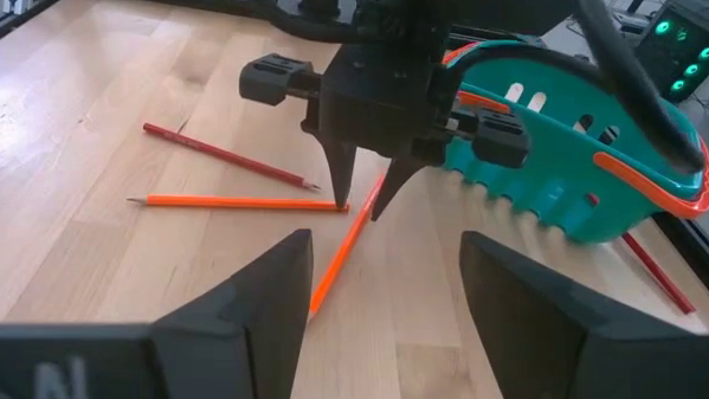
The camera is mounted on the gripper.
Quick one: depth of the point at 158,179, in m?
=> About 0.316 m.
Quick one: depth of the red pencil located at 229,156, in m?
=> About 0.344 m.
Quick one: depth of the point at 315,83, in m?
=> About 0.255 m.
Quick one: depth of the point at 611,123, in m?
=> About 0.398 m.
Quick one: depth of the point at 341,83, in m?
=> About 0.183 m.
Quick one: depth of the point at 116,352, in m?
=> About 0.035 m.
